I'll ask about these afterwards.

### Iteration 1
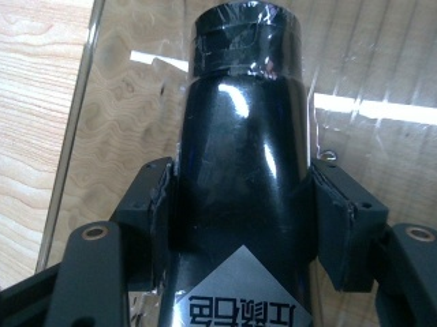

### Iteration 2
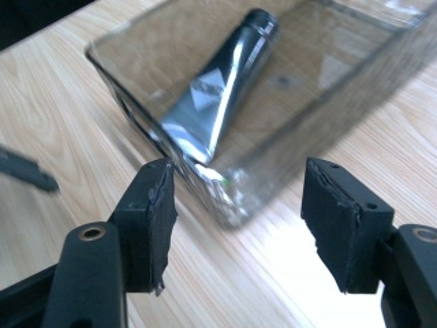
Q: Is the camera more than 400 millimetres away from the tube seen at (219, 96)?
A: Nope.
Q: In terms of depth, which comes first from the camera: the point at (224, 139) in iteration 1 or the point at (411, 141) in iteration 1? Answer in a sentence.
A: Of the two, the point at (224, 139) in iteration 1 and the point at (411, 141) in iteration 1, the one nearest the camera is the point at (224, 139) in iteration 1.
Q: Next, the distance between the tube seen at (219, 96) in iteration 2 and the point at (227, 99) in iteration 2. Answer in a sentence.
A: Measured in 3D, the distance from the tube seen at (219, 96) in iteration 2 to the point at (227, 99) in iteration 2 is 7 millimetres.
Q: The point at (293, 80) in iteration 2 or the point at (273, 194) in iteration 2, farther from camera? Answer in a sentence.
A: Comparing how far the point at (293, 80) in iteration 2 and the point at (273, 194) in iteration 2 are from the camera, the farther is the point at (293, 80) in iteration 2.
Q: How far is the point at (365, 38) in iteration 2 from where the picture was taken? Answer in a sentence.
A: From the lens, the point at (365, 38) in iteration 2 is about 283 millimetres away.
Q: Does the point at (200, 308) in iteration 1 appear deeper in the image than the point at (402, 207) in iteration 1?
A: Nope.
